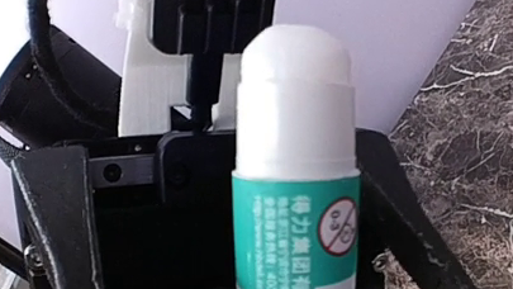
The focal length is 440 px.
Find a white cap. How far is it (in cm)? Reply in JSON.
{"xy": [295, 91], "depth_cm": 6.7}
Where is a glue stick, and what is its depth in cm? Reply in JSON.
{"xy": [295, 180], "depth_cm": 6.6}
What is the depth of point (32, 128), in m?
0.17
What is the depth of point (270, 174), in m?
0.07
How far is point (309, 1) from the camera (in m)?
0.71
